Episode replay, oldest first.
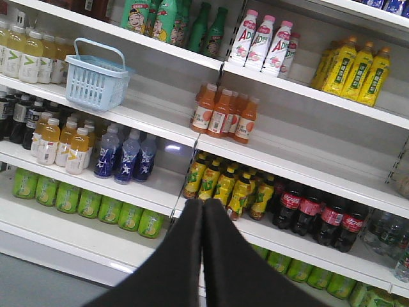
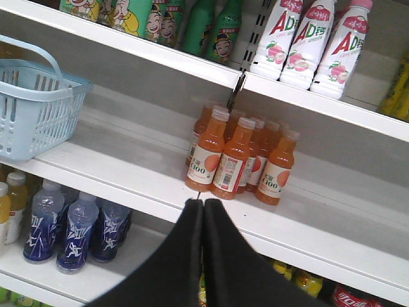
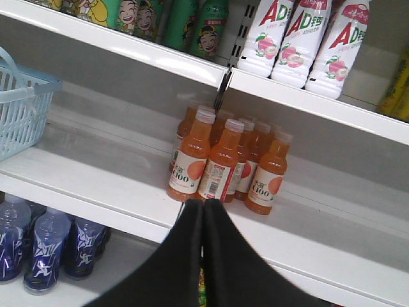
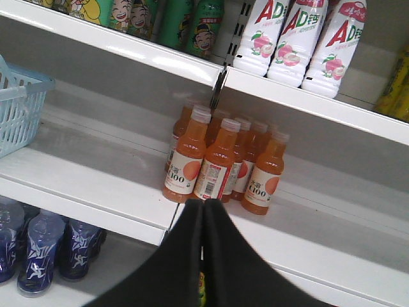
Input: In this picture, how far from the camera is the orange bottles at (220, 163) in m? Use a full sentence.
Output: The orange bottles at (220, 163) lie at roughly 0.64 meters from the camera.
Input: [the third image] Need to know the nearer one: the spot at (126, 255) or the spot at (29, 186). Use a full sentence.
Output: Of the spot at (126, 255) and the spot at (29, 186), the one in front from the camera's view is the spot at (29, 186).
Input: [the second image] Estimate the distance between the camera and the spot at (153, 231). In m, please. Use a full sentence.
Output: The spot at (153, 231) is at a depth of 1.05 meters.
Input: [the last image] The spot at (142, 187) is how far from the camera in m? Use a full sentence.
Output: From where the picture was taken, the spot at (142, 187) is about 0.68 meters away.
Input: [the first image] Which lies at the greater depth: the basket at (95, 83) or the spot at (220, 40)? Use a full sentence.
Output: Of the basket at (95, 83) and the spot at (220, 40), the more remote from the camera is the spot at (220, 40).
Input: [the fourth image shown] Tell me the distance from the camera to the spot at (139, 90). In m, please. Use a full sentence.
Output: The estimated depth of the spot at (139, 90) from the camera is 0.85 meters.
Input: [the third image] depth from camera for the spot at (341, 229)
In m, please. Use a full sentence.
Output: The distance between the lens and the spot at (341, 229) is 0.81 meters.
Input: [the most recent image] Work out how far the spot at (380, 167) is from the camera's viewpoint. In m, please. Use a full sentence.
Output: The spot at (380, 167) appears at a camera distance of 0.84 meters.
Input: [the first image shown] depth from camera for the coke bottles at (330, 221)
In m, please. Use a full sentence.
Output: Relative to the camera, the coke bottles at (330, 221) sit at a depth of 1.30 meters.
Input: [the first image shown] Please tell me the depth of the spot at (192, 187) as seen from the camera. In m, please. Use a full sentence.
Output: Measured from the camera, the spot at (192, 187) is 1.33 meters away.
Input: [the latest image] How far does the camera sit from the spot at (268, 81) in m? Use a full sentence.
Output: In camera coordinates, the spot at (268, 81) has a depth of 0.47 meters.
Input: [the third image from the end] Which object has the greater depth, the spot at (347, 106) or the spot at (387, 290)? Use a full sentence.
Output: When the spot at (347, 106) and the spot at (387, 290) are compared by camera distance, the farther is the spot at (387, 290).
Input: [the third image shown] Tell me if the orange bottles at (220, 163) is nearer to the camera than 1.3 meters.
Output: yes
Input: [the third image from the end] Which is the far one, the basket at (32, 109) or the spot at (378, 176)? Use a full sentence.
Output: Of the basket at (32, 109) and the spot at (378, 176), the camera is farther from the spot at (378, 176).
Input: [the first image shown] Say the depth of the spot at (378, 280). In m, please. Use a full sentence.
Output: From the lens, the spot at (378, 280) is about 1.22 meters away.
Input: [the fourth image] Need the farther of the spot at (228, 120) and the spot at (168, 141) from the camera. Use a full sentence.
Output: Of the spot at (228, 120) and the spot at (168, 141), the one sitting further away is the spot at (168, 141).
